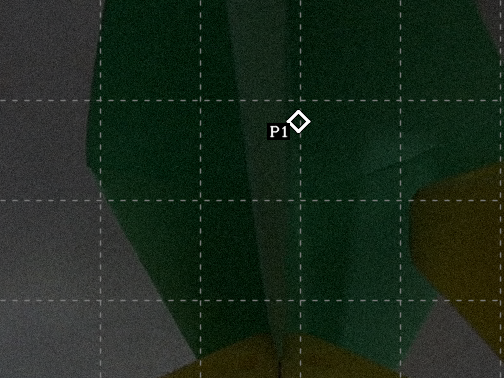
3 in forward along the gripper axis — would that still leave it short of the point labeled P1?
no
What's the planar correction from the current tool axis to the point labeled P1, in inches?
0.2 in to the right and 1.3 in up should do it.
